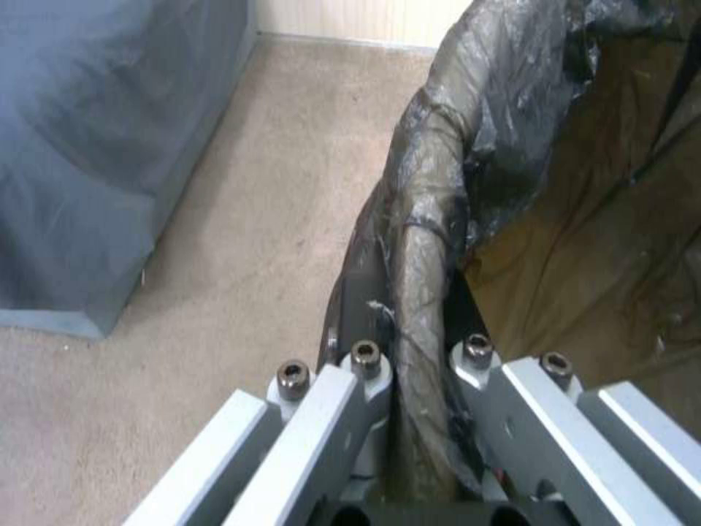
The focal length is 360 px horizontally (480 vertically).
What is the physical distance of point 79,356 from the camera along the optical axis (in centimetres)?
54.3

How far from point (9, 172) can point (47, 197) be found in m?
0.033

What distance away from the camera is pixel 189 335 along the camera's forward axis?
562mm

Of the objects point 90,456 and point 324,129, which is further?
point 324,129

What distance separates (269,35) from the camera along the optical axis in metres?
1.017

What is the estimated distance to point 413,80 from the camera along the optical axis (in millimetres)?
913

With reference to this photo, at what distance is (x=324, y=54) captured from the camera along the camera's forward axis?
0.976 metres

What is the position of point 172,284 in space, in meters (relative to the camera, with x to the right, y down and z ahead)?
(-0.307, 0.022, 0.611)

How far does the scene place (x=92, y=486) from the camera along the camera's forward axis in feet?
1.497

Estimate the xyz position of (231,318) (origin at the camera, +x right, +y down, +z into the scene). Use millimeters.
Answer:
(-193, 62, 577)

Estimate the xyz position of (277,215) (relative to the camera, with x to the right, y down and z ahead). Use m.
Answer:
(-0.141, -0.075, 0.686)

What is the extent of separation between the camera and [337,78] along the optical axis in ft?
3.019

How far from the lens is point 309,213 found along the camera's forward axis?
2.255ft

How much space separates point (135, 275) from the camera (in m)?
0.591

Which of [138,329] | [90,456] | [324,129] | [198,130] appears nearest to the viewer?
[90,456]

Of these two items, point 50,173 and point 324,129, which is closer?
point 50,173

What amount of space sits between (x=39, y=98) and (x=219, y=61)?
38.3cm

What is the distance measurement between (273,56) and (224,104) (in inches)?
9.19

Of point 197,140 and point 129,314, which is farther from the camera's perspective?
point 197,140

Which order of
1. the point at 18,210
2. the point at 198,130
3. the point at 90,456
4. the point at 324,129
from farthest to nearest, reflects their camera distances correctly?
1. the point at 324,129
2. the point at 198,130
3. the point at 90,456
4. the point at 18,210

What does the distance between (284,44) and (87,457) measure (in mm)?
865

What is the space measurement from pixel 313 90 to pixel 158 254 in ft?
1.575

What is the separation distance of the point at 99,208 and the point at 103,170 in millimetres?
48
